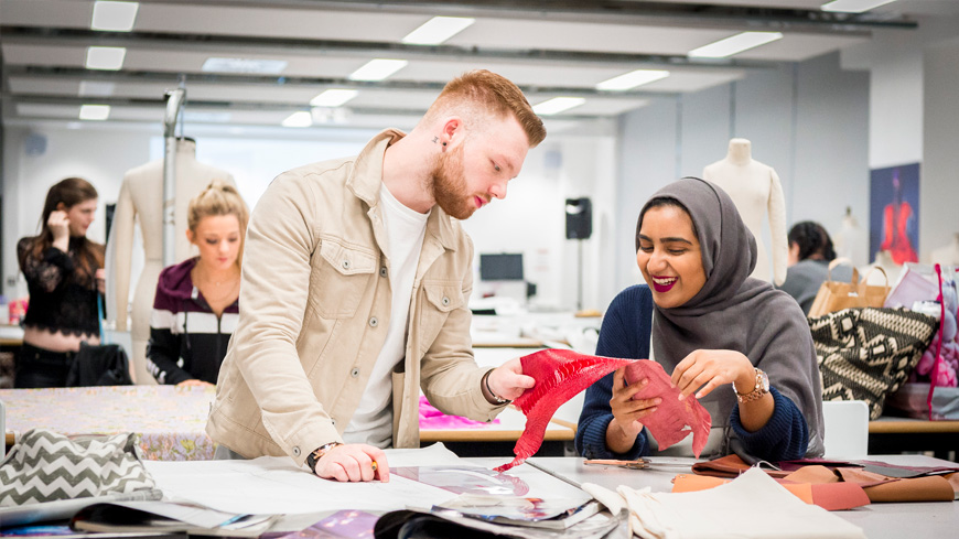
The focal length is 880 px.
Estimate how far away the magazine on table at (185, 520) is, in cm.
134.1
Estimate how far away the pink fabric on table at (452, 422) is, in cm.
316.3
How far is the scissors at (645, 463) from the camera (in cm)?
205.1
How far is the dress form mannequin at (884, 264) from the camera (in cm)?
706.2
